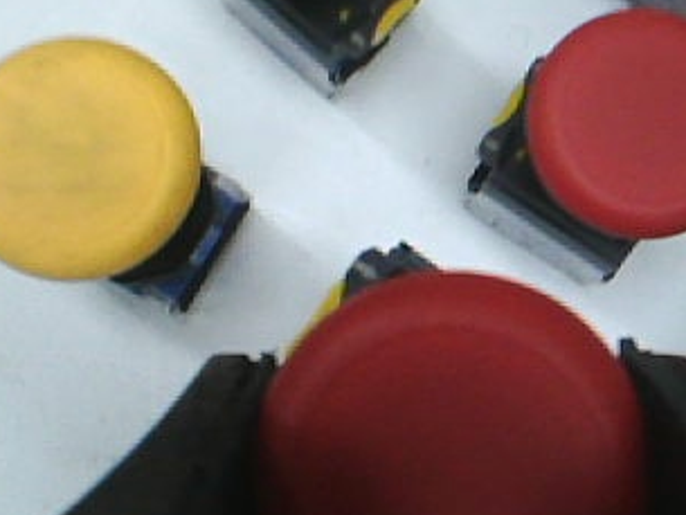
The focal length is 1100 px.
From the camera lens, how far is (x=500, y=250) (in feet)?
0.817

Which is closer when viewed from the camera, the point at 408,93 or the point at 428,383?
the point at 428,383

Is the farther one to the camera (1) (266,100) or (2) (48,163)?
(1) (266,100)

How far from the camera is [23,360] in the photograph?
245mm

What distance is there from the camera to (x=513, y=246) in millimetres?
249

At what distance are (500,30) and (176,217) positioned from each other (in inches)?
4.30

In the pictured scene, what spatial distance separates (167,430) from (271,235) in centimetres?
14.5

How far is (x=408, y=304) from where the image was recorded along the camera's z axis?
0.110 meters

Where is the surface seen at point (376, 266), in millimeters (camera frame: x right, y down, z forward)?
(7, 2, 217)

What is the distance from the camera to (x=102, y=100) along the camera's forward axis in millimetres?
175

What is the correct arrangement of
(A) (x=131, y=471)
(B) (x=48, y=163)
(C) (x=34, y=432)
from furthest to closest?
1. (C) (x=34, y=432)
2. (B) (x=48, y=163)
3. (A) (x=131, y=471)

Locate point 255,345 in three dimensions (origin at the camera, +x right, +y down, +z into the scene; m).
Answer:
(-0.019, 0.019, 0.246)

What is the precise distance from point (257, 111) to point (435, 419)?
154 mm

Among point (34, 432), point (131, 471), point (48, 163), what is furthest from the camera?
point (34, 432)

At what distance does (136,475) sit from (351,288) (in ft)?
0.399

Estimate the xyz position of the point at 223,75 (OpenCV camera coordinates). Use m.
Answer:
(-0.027, -0.042, 0.252)

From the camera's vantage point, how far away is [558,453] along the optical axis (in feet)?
0.349

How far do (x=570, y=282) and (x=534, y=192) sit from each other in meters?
0.044

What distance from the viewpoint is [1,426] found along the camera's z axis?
24.4 centimetres

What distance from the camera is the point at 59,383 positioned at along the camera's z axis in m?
0.245

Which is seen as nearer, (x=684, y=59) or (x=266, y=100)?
(x=684, y=59)

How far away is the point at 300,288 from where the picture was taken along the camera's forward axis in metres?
0.248
